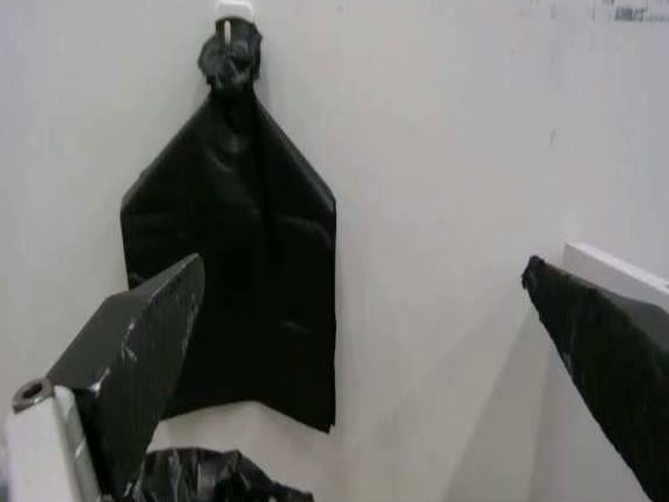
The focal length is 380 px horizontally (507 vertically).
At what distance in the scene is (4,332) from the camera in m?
0.573

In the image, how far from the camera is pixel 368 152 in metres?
0.546

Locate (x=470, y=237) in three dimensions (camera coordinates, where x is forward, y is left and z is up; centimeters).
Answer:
(57.2, -20.3, 1.5)

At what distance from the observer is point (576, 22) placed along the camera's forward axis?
0.525m

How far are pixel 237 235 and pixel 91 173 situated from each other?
0.758ft

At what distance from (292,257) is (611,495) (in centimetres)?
45.2

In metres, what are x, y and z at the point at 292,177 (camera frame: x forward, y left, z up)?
(0.500, 0.056, 0.072)

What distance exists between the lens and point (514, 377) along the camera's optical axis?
0.614 meters

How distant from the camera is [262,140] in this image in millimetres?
504

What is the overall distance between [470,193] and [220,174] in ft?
1.177

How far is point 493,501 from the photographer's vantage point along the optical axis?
2.145ft

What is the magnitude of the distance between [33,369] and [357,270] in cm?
53.6

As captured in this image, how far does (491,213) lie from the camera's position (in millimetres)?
567

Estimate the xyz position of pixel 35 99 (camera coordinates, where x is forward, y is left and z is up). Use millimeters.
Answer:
(515, 423, 161)

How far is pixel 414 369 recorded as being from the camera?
0.608 m

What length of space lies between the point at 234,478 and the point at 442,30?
494 millimetres

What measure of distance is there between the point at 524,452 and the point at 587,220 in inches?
11.95

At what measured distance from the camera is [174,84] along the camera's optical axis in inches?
20.45
